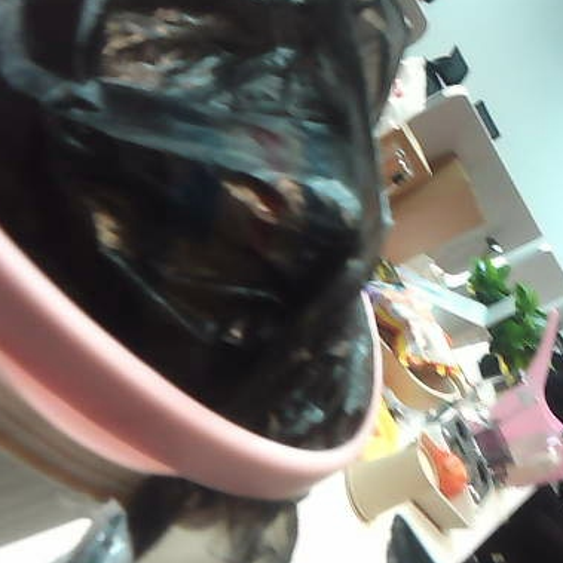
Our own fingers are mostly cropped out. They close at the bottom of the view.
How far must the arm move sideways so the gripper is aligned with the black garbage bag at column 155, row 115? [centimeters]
3.1 left
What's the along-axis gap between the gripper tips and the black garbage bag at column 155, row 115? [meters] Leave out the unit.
0.091
